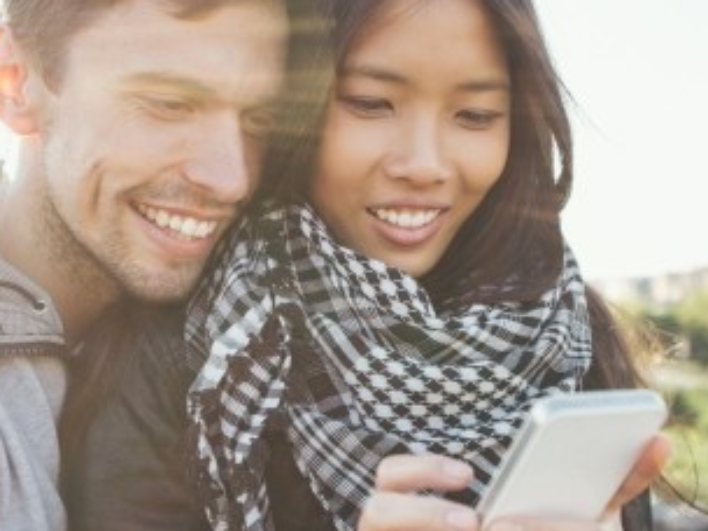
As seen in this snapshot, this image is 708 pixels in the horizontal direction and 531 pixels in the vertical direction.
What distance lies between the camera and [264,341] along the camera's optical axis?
2030 millimetres

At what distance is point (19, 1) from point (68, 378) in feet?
2.97

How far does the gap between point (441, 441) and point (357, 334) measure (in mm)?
282

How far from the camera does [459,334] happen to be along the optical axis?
2.17m

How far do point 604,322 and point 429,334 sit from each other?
0.76 metres

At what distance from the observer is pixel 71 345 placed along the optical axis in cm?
223

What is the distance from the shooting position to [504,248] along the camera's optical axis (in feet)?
8.45

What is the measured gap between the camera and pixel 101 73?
85.0 inches

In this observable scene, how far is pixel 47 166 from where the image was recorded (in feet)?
7.32

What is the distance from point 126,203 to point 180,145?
18cm

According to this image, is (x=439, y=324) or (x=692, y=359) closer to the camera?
(x=439, y=324)

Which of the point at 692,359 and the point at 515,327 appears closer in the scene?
the point at 515,327

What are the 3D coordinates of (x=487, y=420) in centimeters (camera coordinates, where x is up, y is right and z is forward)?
(-33, 29, 213)

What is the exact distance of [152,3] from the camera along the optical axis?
214 centimetres

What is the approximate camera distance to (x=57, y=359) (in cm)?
204

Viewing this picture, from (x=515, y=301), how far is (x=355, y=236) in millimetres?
425

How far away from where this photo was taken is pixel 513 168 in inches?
102

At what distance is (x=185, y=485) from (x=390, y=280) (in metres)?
0.61

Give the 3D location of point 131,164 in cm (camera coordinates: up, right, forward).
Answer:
(22, -48, 216)

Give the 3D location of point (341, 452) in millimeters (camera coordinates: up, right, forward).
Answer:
(-374, -25, 2005)
